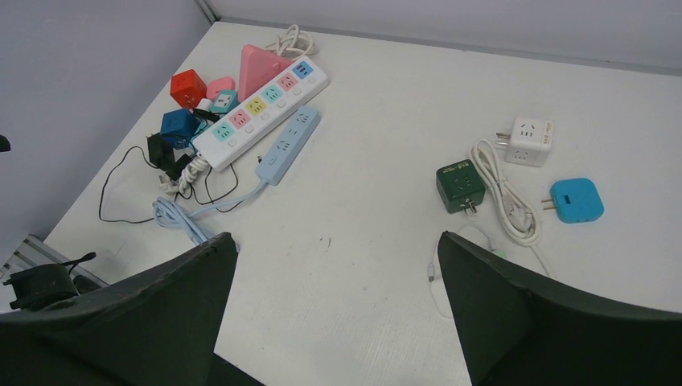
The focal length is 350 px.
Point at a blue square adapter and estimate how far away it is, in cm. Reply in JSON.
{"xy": [574, 192], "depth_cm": 50.0}
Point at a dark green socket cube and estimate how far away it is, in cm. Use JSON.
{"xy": [460, 185], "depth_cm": 50.7}
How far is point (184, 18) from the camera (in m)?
0.933
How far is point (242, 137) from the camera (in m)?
0.678
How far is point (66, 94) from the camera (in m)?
0.745
